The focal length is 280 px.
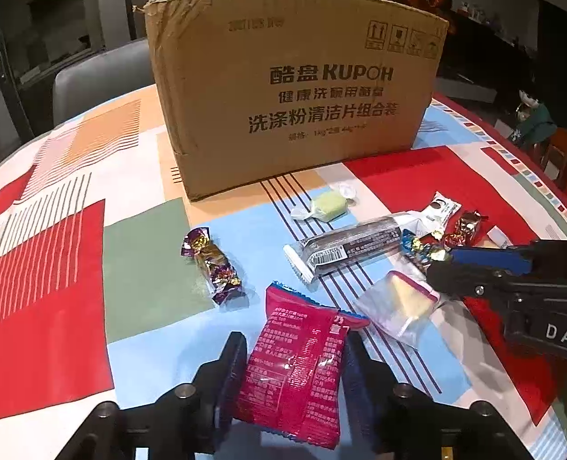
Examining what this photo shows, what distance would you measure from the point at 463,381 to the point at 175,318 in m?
0.169

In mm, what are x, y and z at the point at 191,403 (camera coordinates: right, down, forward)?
(-28, 49, 66)

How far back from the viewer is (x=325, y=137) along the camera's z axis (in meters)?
0.214

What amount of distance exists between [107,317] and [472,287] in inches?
8.25

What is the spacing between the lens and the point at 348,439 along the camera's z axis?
100mm

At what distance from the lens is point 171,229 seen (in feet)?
0.621

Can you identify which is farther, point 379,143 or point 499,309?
point 379,143

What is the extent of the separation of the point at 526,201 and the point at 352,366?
0.310 metres

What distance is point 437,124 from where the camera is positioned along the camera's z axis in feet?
1.095

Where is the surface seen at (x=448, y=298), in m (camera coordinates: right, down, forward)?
(0.106, 0.041, 0.151)

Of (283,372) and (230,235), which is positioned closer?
(283,372)

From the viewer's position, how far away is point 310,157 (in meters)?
0.225

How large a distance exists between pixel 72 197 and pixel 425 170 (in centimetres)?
35.4

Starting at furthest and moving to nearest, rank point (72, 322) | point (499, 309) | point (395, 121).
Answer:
point (395, 121) > point (72, 322) > point (499, 309)

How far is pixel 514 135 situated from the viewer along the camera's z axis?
17.90 inches

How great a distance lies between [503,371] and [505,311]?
0.071 m

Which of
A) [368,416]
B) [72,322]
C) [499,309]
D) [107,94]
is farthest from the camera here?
[107,94]

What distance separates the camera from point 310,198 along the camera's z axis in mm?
210

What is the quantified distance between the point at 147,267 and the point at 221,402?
0.123 m

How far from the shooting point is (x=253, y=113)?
17.3cm

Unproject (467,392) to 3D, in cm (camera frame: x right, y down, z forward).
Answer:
(10.3, 8.7, 10.9)

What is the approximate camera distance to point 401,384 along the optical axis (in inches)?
2.80

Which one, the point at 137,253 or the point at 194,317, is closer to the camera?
the point at 194,317
